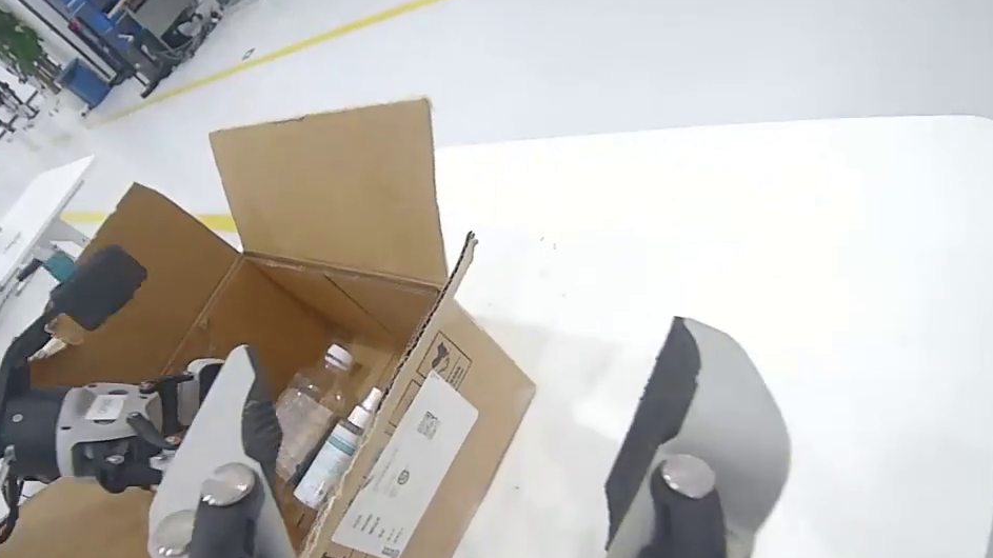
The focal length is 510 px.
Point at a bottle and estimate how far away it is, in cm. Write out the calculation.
Position in the image: (316, 480)
Opposite edges: (305, 504), (377, 388)
Span in pixels = sqrt((377 - 305)**2 + (504 - 388)**2) = 137 px
Actual span ~ 13.6 cm
Distance from the camera = focal length * actual span / span in pixels = 510 * 13.6 / 137 = 50.6 cm
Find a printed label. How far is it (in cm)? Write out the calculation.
Position in the image: (386, 511)
Opposite edges: (363, 552), (454, 390)
Span in pixels = sqrt((454 - 363)**2 + (552 - 390)**2) = 186 px
Actual span ~ 12.7 cm
Distance from the camera = focal length * actual span / span in pixels = 510 * 12.7 / 186 = 34.8 cm
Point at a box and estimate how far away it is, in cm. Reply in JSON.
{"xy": [331, 198], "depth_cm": 39.2}
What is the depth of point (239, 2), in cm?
481.0
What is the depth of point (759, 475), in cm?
8.0
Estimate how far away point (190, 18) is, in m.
4.925
